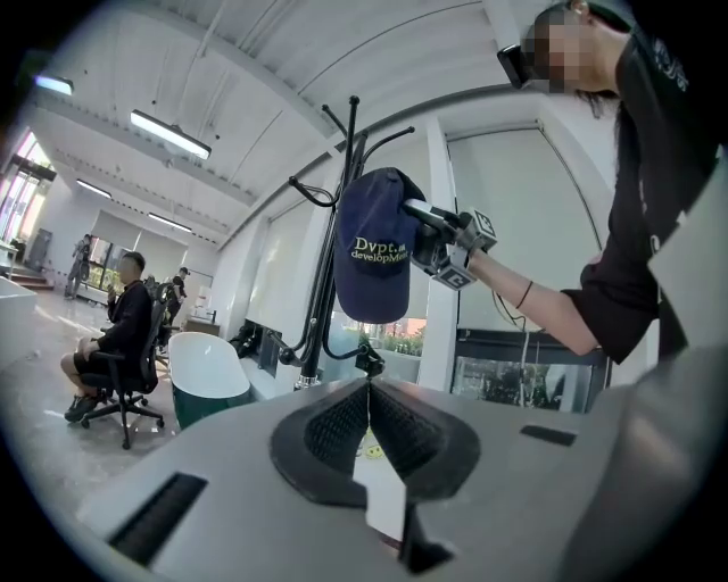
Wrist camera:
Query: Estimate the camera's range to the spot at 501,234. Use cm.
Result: Close to 71.3 cm.
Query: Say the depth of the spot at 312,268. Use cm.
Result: It's roughly 116.8 cm from the lens.
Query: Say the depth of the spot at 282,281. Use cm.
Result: Close to 171.5 cm.
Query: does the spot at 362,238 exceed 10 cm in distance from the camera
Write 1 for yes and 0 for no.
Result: 1
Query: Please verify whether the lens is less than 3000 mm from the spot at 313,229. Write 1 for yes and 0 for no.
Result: 1
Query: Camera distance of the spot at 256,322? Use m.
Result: Roughly 1.877 m from the viewpoint.
